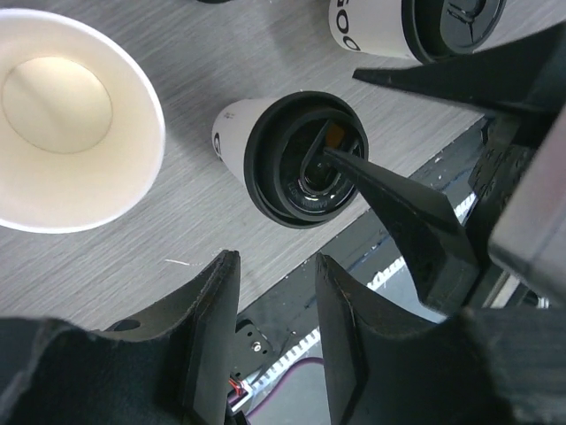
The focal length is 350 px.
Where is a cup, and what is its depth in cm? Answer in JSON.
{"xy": [83, 123], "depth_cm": 23.8}
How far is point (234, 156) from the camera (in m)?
0.229
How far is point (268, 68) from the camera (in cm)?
30.7
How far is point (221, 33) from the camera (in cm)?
27.8
